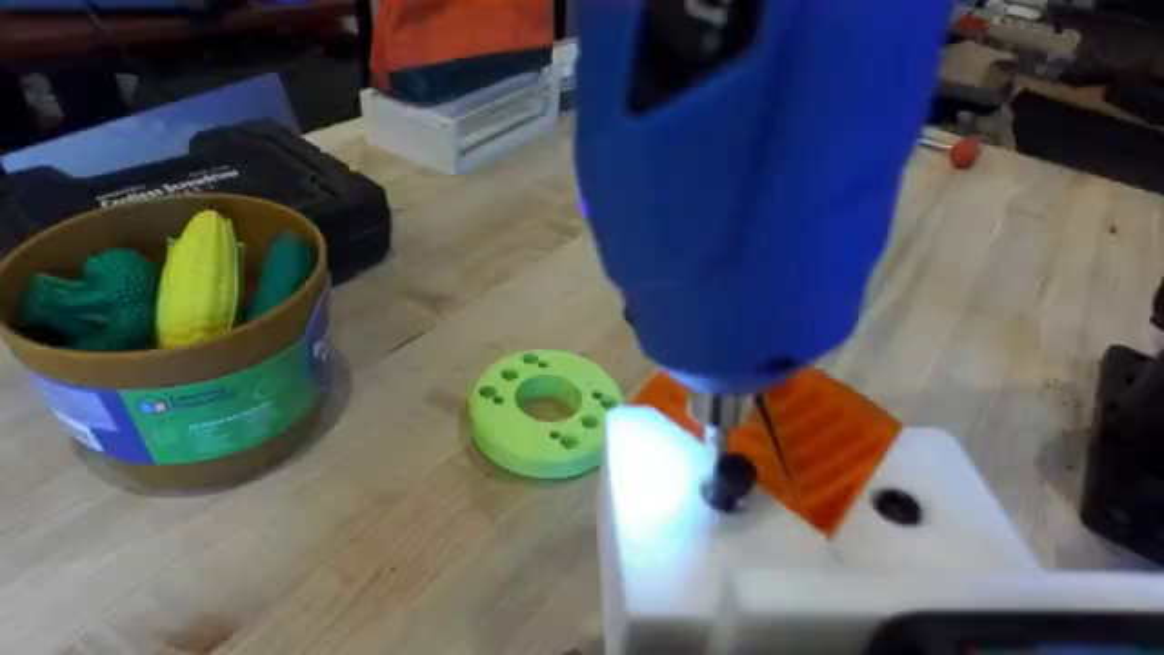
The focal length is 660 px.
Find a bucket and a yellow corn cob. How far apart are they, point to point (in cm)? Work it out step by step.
Bucket: at (191, 415), depth ≈ 28.8 cm
Yellow corn cob: at (200, 273), depth ≈ 30.9 cm
Difference in the image plane ≈ 6.4 cm
Depth difference = 30.9 − 28.8 = 2.1 cm
Straight-line distance = √(difference in the image plane² + depth difference²) = √(6.4² + 2.1²) = 6.7 cm
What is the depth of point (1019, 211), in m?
0.673
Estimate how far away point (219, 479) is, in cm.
32.5
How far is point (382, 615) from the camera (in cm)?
28.7
